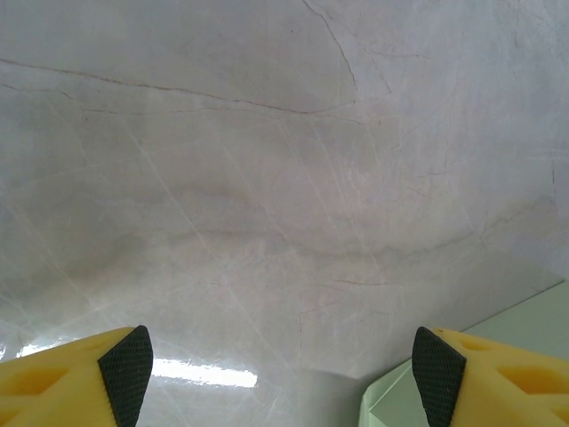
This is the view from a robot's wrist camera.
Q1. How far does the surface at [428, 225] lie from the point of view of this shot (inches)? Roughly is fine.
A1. 7 inches

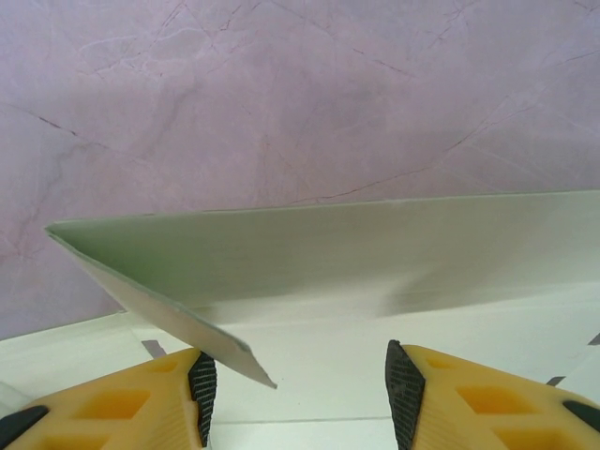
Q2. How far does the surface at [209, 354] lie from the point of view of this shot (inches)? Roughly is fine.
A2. 3 inches

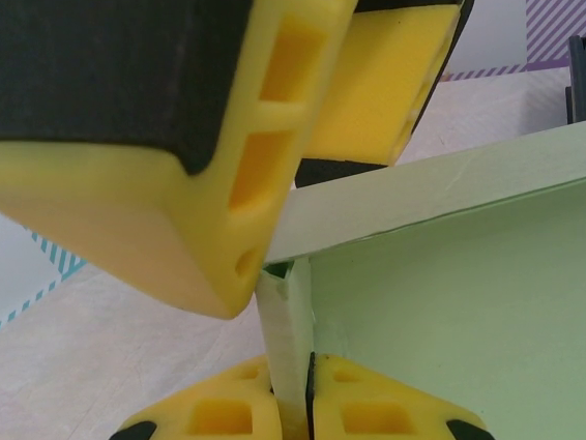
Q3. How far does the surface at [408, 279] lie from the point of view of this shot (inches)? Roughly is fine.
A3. 4 inches

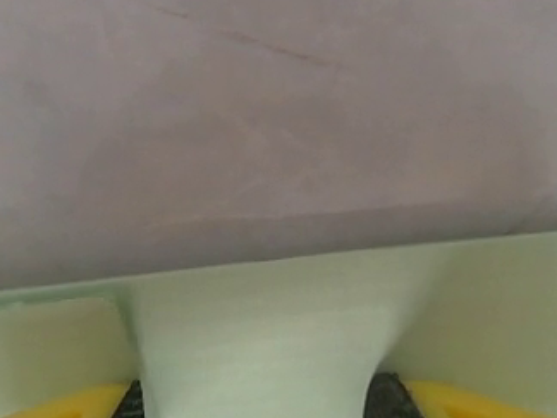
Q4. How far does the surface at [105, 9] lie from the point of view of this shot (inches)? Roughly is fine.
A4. 3 inches

